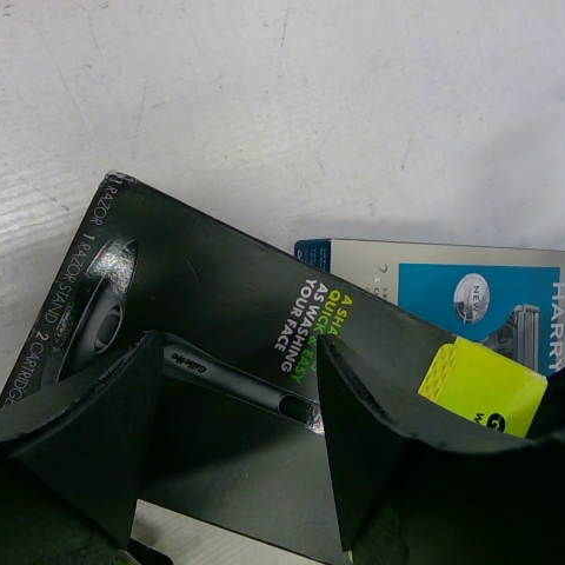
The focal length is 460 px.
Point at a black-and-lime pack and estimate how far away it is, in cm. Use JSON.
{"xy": [239, 311], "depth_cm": 15.6}
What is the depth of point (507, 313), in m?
0.27
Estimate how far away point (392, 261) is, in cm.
23.2
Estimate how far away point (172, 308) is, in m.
0.15
